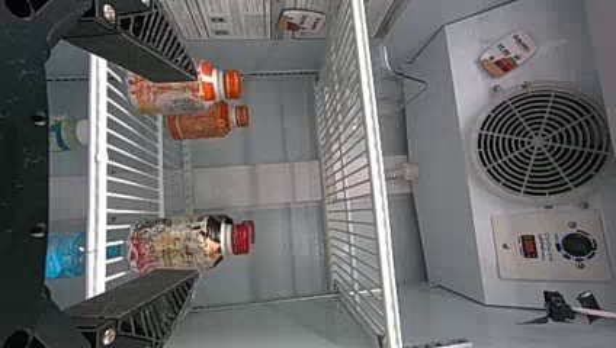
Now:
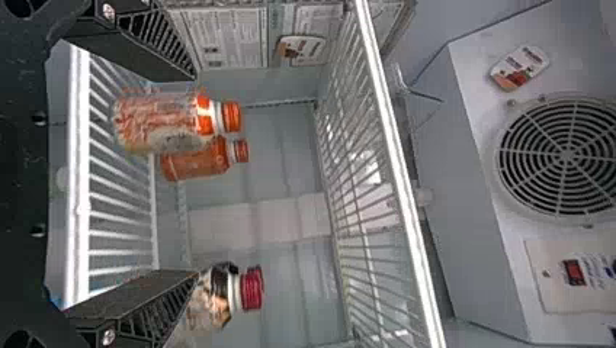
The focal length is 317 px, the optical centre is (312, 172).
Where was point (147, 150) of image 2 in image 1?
[156, 110]
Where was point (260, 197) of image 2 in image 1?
[259, 161]
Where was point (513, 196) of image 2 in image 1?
[486, 175]
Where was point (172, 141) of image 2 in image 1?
[178, 104]
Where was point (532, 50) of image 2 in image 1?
[522, 37]
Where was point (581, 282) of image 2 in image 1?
[534, 254]
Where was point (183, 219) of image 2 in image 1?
[188, 176]
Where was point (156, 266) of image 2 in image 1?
[161, 214]
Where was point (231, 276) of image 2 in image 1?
[225, 224]
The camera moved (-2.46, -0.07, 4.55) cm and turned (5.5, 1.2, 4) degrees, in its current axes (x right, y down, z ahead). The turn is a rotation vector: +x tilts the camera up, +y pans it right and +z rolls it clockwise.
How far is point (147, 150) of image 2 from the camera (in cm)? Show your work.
Same point in image 1: (156, 110)
Lens distortion: small
Without the rotation = (156, 110) rotated by (-5.5, -1.2, -4) degrees = (147, 152)
Shift in y = 152 - 150 = 2 px, too small to triangulate
Depth ≈ 34.1 cm
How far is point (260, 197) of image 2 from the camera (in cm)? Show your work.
Same point in image 1: (259, 161)
Lens distortion: small
Without the rotation = (259, 161) rotated by (-5.5, -1.2, -4) degrees = (252, 195)
Shift in x = 252 - 260 = -8 px, too small to triangulate
Depth ≈ 63.2 cm
